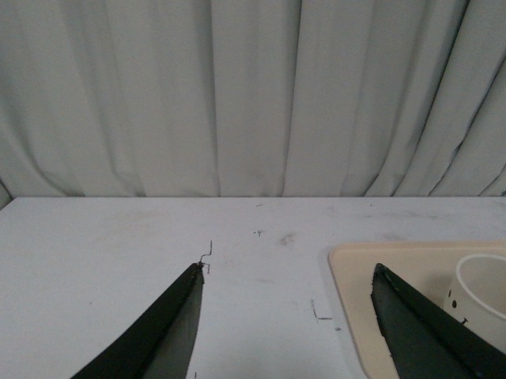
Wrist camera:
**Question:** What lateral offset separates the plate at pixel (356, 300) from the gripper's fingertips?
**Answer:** right by 12.3cm

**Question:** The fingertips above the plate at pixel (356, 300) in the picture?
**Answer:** yes

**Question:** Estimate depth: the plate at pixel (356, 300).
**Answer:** about 40.1cm

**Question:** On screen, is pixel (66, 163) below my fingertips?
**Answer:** no

